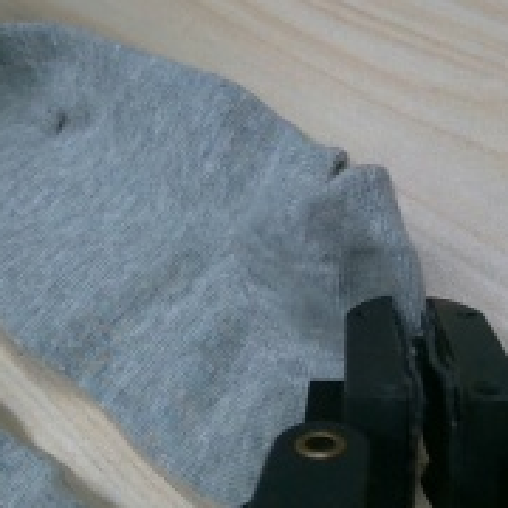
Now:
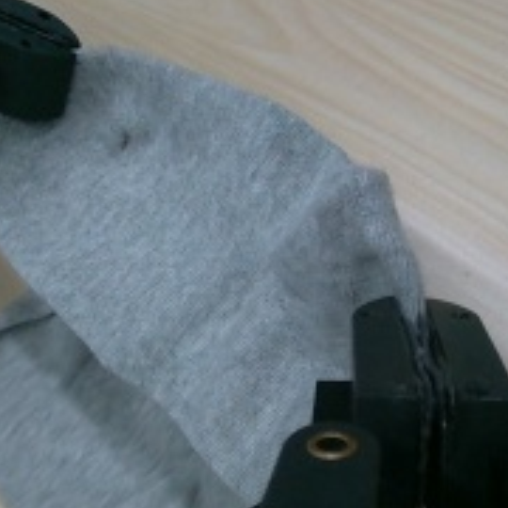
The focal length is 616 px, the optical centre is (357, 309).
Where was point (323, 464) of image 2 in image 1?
on the gripper
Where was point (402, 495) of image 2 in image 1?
on the gripper
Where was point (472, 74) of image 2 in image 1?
[336, 3]
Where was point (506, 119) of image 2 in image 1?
[381, 62]
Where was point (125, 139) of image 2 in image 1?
moved
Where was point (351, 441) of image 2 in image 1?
on the gripper
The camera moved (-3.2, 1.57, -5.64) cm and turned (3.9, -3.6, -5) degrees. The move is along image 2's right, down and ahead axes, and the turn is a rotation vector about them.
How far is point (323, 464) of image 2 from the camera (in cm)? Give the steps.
In image 1: it moves with the camera, so can't triangulate
Depth by eye ≈ 6.7 cm
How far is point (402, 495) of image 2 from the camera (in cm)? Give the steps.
In image 1: it moves with the camera, so can't triangulate
Depth by eye ≈ 7.8 cm
